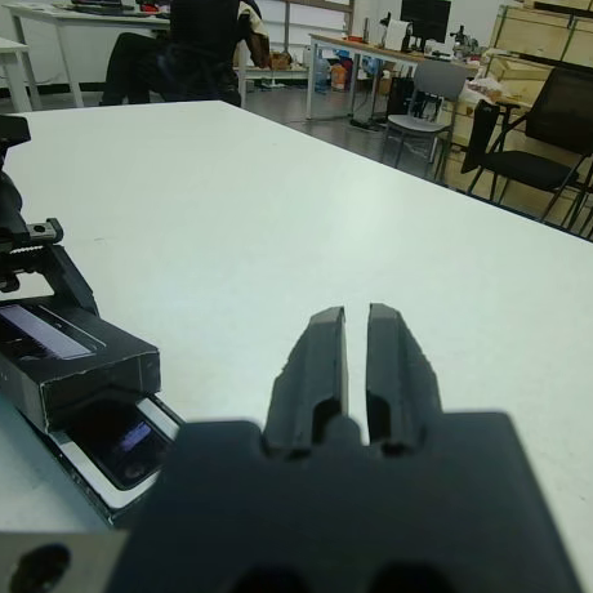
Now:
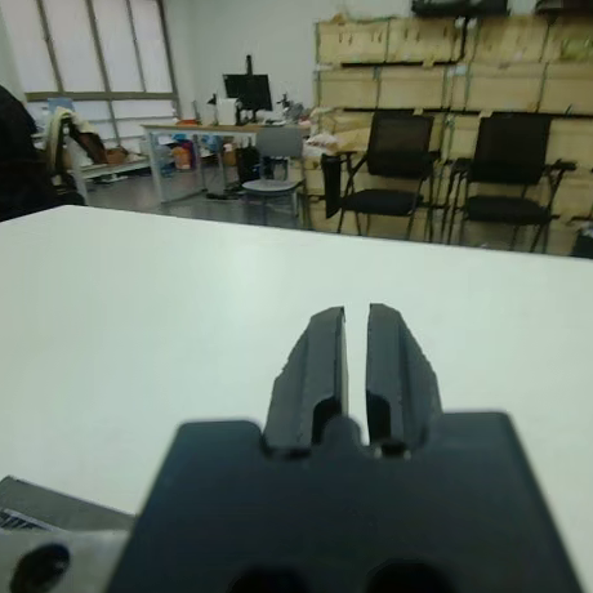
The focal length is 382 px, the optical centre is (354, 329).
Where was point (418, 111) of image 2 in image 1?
out of view
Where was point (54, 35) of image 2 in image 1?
out of view
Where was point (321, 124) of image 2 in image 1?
[490, 67]
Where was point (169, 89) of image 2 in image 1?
[346, 1]
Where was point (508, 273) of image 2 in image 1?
out of view
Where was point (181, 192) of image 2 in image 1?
[328, 112]
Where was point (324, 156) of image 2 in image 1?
[481, 104]
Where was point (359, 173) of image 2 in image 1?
[513, 131]
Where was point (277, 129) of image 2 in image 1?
[442, 64]
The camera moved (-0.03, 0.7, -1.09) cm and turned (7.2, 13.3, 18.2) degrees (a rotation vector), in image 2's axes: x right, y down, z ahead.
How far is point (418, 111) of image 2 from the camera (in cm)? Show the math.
Match in image 1: out of view, so can't triangulate
Depth ≈ 223.0 cm
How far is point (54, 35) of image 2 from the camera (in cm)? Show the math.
Match in image 1: out of view, so can't triangulate
Depth ≈ 329.1 cm
